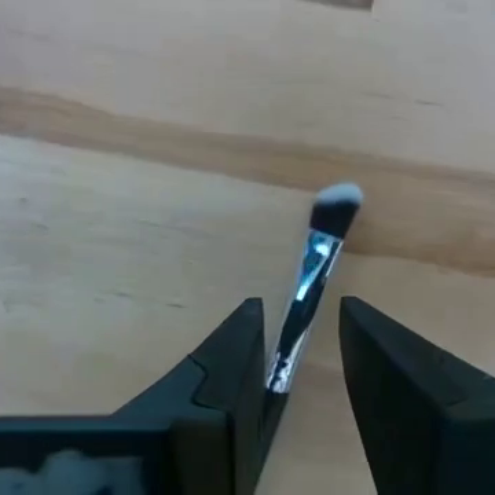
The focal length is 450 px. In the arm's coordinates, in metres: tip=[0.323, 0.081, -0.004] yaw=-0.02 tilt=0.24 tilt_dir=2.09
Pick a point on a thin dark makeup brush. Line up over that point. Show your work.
Thin dark makeup brush: at (314, 268)
Spot straight below the gripper: (311, 311)
Offset right in the image ≈ 0.000 m
Offset up in the image ≈ 0.012 m
Image right, in the arm's axes = (cos(yaw), sin(yaw)) = (cos(-0.02), sin(-0.02)) = (1.000, -0.020)
Image up, in the arm's axes = (-sin(yaw), cos(yaw)) = (0.020, 1.000)
Move = offset right × image right + offset up × image up = 0.000 × (1.000, -0.020) + 0.012 × (0.020, 1.000) = (0.000, 0.012) m
Goal = tip + move = (0.323, 0.081) + (0.000, 0.012) = (0.323, 0.093) m
Length of the move = √(0.000² + 0.012²) = 0.012 m
Lined up already (within 0.02 m)? 0.012 < 0.02, so yes
